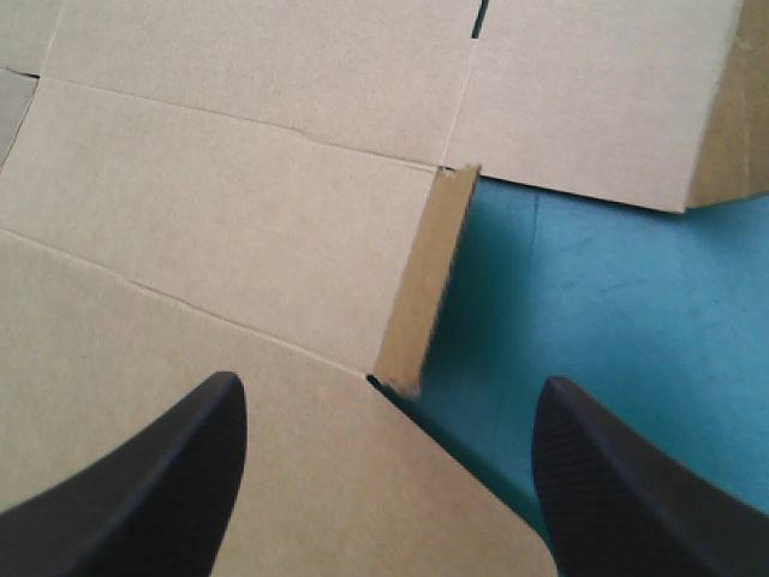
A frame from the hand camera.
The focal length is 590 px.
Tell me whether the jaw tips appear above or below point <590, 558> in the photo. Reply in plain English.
The jaw tips appear above point <590, 558> in the photo.

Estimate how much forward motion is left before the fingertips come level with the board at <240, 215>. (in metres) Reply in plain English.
The board at <240, 215> lies ahead of the gripper tips, along the gripper axis, by 0.197 metres.

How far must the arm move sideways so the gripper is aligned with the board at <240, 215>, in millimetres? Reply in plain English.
The side offset from the fingertips to the board at <240, 215> works out to 76 millimetres to the left.

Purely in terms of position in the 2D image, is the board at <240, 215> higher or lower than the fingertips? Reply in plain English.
In the 2D image, the board at <240, 215> appears higher than the fingertips.

